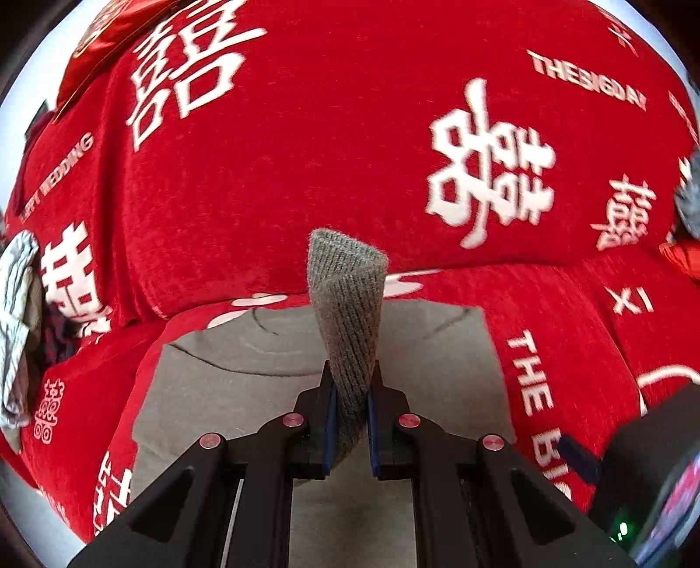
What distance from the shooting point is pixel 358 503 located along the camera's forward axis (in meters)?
0.173

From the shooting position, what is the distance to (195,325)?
0.395 m

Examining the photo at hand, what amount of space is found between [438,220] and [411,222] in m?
0.032

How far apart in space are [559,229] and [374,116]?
1.011ft

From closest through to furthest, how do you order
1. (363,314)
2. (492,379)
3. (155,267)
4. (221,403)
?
(363,314), (492,379), (221,403), (155,267)

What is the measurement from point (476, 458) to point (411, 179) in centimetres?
27.7

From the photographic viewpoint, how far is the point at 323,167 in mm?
270

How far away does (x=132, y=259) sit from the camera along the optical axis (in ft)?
1.151

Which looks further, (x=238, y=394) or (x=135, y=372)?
(x=135, y=372)

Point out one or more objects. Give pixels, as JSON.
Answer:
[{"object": "pale patterned cloth", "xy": [18, 323]}]

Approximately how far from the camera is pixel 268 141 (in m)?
0.255

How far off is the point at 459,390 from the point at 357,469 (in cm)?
11.7

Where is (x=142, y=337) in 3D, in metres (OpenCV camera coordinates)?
(-0.433, 0.080, 0.431)

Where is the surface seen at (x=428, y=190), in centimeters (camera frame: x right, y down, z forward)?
(8.5, -12.2, 27.8)

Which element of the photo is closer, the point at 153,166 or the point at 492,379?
the point at 492,379

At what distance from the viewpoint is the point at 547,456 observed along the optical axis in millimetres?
164

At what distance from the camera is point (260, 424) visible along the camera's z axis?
241 mm

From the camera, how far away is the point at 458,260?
13.66 inches
